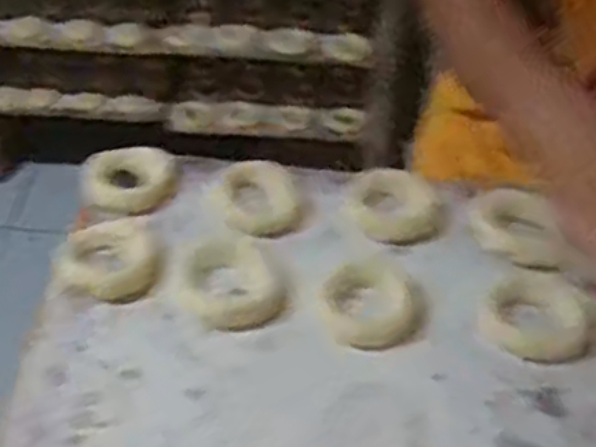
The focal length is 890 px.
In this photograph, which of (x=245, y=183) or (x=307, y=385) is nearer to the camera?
(x=307, y=385)

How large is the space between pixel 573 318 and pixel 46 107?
4.997 feet

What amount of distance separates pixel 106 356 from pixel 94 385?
2.5cm

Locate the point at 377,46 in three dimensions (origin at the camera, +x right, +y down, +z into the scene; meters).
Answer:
(0.151, -0.338, 1.711)

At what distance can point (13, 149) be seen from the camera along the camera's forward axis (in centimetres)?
193.0

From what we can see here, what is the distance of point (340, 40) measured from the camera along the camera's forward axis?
5.729 ft

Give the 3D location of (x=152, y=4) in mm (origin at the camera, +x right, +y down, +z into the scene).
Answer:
(-299, -448, 1804)

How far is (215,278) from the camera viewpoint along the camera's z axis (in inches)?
26.28

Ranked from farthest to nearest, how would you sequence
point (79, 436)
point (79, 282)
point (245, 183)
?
point (245, 183) → point (79, 282) → point (79, 436)

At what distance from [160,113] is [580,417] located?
149.5 cm

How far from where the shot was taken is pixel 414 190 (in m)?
0.738

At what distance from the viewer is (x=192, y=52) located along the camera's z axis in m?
1.890

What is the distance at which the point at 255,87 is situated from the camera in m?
1.946

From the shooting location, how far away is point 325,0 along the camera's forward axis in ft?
5.749

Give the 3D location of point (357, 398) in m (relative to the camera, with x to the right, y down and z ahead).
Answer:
(0.040, 0.119, 0.608)

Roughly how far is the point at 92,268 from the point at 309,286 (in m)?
0.163

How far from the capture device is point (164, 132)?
77.23 inches

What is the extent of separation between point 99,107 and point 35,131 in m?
0.153

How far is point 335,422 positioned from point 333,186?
0.224 m

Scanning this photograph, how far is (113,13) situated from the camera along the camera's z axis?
6.034 ft

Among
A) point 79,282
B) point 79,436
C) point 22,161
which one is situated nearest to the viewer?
point 79,436

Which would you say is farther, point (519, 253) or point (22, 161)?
point (22, 161)
